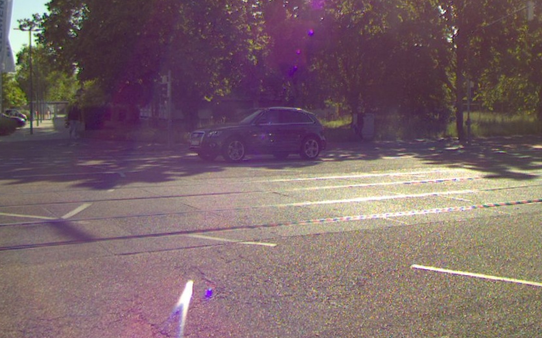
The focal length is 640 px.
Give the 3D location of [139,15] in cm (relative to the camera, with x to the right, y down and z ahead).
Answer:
(-646, -718, 3070)

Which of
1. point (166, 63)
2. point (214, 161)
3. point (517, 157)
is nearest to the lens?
point (214, 161)

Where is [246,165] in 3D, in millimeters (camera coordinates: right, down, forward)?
(-617, -90, 15488)

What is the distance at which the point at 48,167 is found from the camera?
48.6 ft

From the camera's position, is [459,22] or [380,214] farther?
[459,22]

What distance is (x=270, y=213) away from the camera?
883cm

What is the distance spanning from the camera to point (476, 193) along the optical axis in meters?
11.0

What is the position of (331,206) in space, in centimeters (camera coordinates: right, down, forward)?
(88, 52, 945)

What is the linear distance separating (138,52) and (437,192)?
24006 mm

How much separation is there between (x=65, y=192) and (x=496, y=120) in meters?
33.5

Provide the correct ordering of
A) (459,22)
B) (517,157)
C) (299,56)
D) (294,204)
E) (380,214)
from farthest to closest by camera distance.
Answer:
1. (459,22)
2. (299,56)
3. (517,157)
4. (294,204)
5. (380,214)

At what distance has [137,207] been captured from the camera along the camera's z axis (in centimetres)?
917

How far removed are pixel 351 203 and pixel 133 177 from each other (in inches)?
190

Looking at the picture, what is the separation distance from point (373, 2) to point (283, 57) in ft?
18.5

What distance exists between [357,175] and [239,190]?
3580mm

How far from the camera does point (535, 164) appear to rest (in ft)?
52.6

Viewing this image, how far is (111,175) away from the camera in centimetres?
1290

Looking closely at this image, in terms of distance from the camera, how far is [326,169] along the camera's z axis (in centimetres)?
1441

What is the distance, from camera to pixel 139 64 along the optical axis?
103ft

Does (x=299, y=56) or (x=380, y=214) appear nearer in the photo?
(x=380, y=214)

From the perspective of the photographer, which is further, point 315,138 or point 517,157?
point 315,138

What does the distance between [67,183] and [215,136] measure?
8201 mm

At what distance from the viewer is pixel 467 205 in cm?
966
